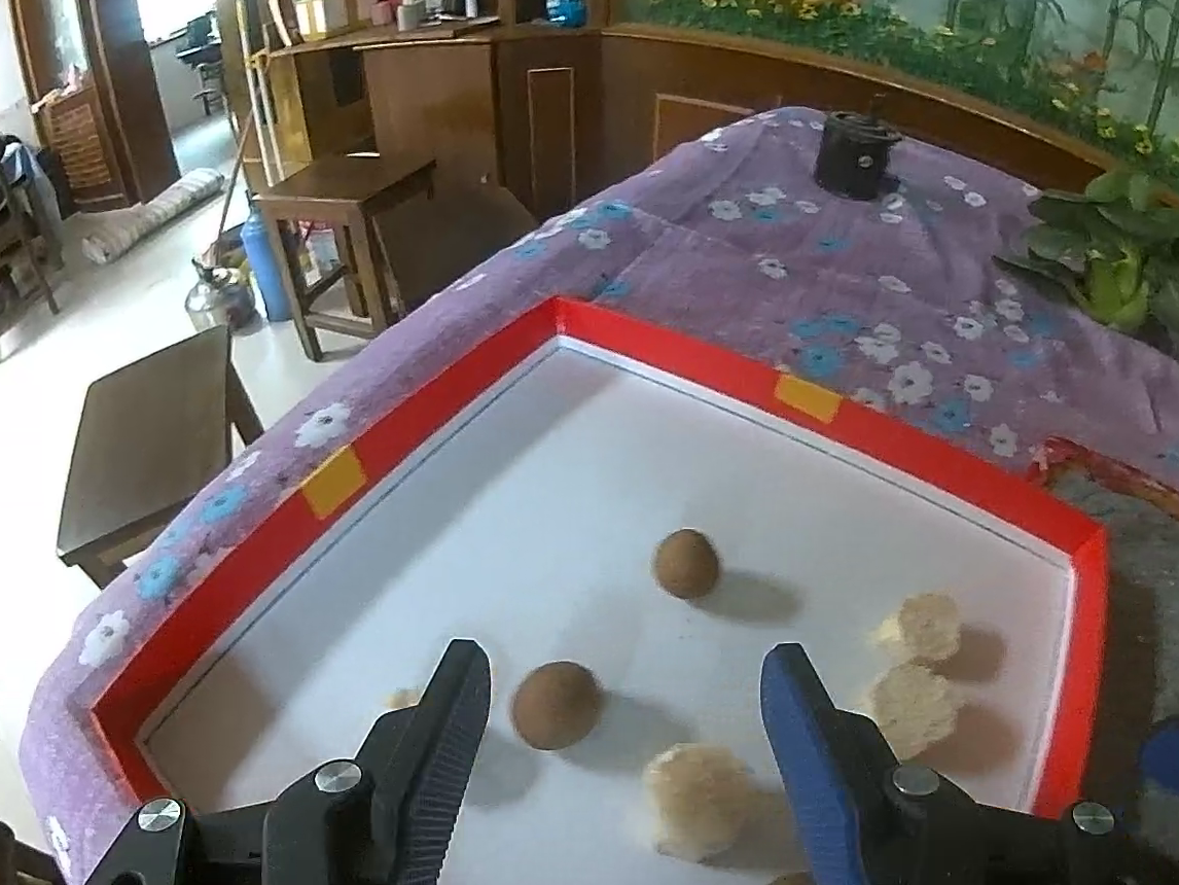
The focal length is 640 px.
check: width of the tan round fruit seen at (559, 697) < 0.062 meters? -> yes
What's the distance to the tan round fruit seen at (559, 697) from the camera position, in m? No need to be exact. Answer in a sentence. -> The depth of the tan round fruit seen at (559, 697) is 0.16 meters.
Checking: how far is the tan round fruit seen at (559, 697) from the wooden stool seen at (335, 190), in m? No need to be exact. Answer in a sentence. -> As the crow flies, the tan round fruit seen at (559, 697) to the wooden stool seen at (335, 190) is 1.33 meters.
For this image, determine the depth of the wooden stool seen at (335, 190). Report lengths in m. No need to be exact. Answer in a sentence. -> The wooden stool seen at (335, 190) lies at roughly 1.11 meters from the camera.
